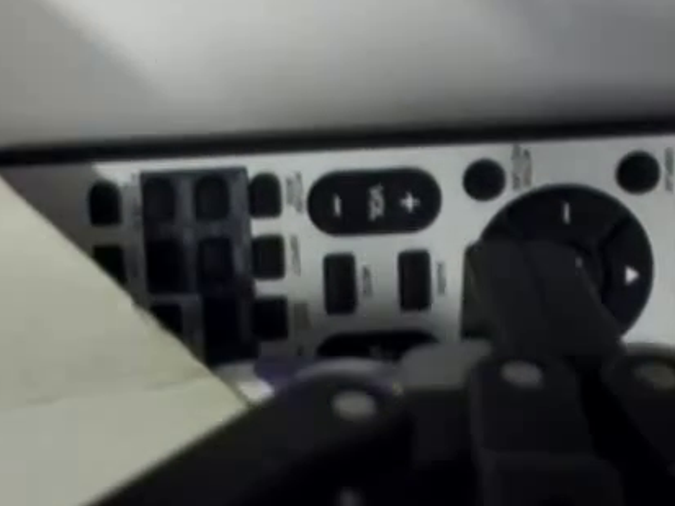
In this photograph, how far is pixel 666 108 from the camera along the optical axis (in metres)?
0.21

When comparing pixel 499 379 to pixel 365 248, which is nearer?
pixel 499 379

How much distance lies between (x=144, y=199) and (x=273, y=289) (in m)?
0.03

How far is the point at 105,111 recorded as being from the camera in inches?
8.33

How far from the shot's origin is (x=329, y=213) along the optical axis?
197 millimetres

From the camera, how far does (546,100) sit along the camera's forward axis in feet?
0.70

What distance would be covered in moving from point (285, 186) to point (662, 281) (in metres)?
0.07

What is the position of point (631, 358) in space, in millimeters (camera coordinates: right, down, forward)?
(32, 12, 135)

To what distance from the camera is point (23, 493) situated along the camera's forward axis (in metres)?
0.19

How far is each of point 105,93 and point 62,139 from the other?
0.01m

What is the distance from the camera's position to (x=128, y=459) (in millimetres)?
188

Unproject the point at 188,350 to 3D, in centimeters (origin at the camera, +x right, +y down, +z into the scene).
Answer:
(-2.3, 1.5, 18.6)

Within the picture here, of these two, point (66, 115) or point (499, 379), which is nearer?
point (499, 379)

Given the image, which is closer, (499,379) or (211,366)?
(499,379)

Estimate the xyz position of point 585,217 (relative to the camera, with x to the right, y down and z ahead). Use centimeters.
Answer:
(4.1, -0.6, 20.0)

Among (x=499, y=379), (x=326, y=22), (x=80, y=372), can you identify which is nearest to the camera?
(x=499, y=379)

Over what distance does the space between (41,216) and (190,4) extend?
4.9 cm

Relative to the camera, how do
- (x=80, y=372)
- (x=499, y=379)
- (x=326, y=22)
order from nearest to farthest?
(x=499, y=379) < (x=80, y=372) < (x=326, y=22)

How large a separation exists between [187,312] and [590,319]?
0.08 m

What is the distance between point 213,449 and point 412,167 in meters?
0.09

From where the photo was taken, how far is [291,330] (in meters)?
0.20

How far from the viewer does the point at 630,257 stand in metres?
0.20

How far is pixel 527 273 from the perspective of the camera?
156 millimetres
